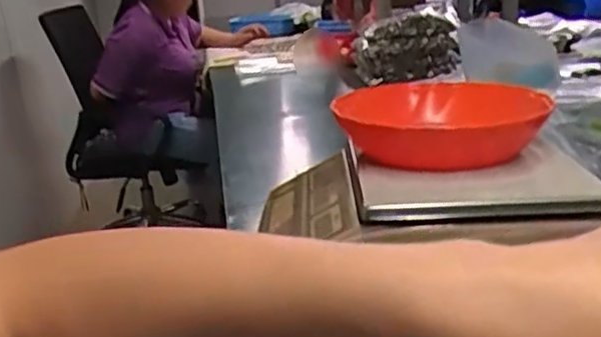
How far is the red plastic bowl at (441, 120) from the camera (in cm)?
69.0
